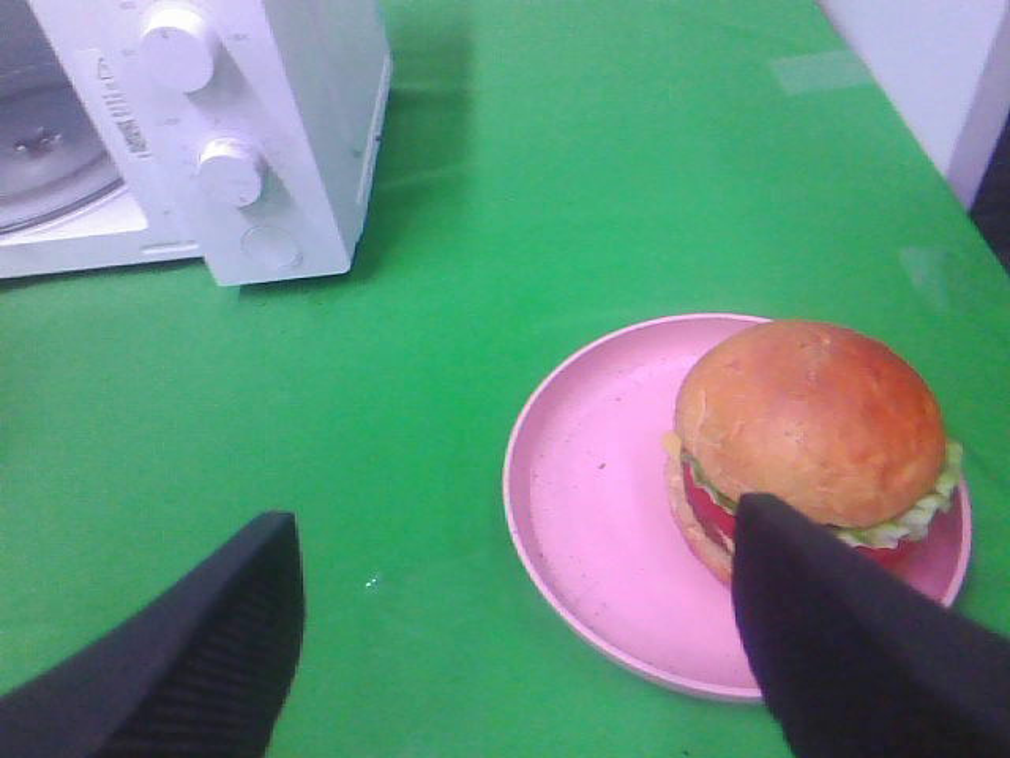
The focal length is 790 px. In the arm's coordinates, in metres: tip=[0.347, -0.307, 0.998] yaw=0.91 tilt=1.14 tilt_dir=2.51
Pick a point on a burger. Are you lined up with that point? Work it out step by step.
Burger: at (805, 411)
Where the gripper would land if lowered straight down: below the image
Offset right in the image ≈ 0.111 m
Offset up in the image ≈ 0.133 m
Image right, in the arm's axes = (cos(yaw), sin(yaw)) = (cos(0.91), sin(0.91)) = (0.614, 0.790)
Image up, in the arm's axes = (-sin(yaw), cos(yaw)) = (-0.790, 0.614)
Move = offset right × image right + offset up × image up = 0.111 × (0.614, 0.790) + 0.133 × (-0.790, 0.614) = (-0.037, 0.169) m
Target = tip + move = (0.347, -0.307) + (-0.037, 0.169) = (0.310, -0.138) m
Distance to move = √((-0.037)² + 0.169²) = 0.173 m
Lined up (within 0.02 m)? 0.173 ≥ 0.02, so no
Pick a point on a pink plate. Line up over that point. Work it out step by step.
Pink plate: at (597, 540)
Where the gripper would land if lowered straight down: below the image
Offset right in the image ≈ 0.035 m
Offset up in the image ≈ 0.144 m
Image right, in the arm's axes = (cos(yaw), sin(yaw)) = (cos(0.91), sin(0.91)) = (0.614, 0.790)
Image up, in the arm's axes = (-sin(yaw), cos(yaw)) = (-0.790, 0.614)
Move = offset right × image right + offset up × image up = 0.035 × (0.614, 0.790) + 0.144 × (-0.790, 0.614) = (-0.092, 0.116) m
Target = tip + move = (0.347, -0.307) + (-0.092, 0.116) = (0.255, -0.191) m
Distance to move = √((-0.092)² + 0.116²) = 0.148 m
Lined up before the move (within 0.02 m)? 0.148 ≥ 0.02, so no
